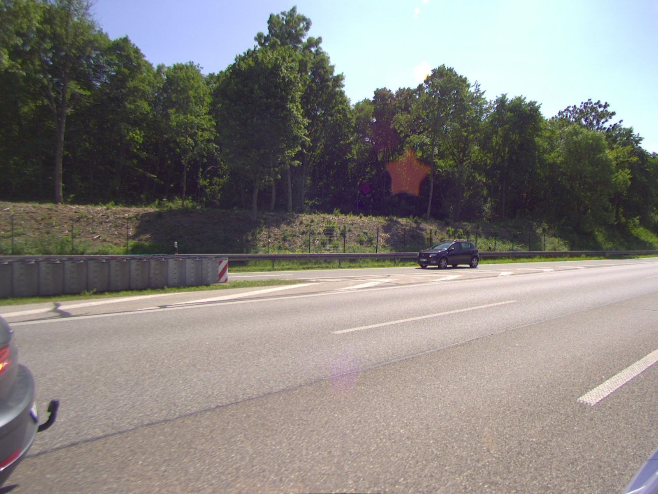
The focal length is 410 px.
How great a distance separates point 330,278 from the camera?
1574cm

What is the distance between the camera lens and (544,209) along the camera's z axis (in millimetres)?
51853

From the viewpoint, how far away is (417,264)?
2510cm

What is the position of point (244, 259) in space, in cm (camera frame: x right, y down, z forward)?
(-412, 58, 2022)

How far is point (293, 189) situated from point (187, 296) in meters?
32.1

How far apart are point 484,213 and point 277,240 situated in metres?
35.7

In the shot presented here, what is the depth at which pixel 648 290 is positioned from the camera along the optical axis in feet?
41.0

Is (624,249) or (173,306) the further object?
(624,249)

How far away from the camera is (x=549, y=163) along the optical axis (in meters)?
60.5

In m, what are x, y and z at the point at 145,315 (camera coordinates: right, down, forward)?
(-3.57, 1.28, 8.11)

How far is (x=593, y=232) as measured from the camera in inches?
1898

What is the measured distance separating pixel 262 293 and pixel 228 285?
6.51 feet

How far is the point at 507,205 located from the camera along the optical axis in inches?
2003

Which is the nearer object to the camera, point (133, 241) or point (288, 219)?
point (133, 241)

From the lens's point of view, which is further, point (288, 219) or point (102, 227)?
point (288, 219)

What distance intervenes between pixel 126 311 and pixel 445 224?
33.0 m

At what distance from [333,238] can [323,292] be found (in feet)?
56.6

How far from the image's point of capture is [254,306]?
9.07m

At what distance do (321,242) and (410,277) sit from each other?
11.9m

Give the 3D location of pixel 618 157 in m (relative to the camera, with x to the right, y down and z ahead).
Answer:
(40.89, -12.13, 55.84)

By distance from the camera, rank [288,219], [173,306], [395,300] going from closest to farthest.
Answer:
[173,306]
[395,300]
[288,219]

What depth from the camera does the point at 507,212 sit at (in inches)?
1937

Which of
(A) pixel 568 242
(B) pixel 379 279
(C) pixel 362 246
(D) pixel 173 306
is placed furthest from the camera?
(A) pixel 568 242
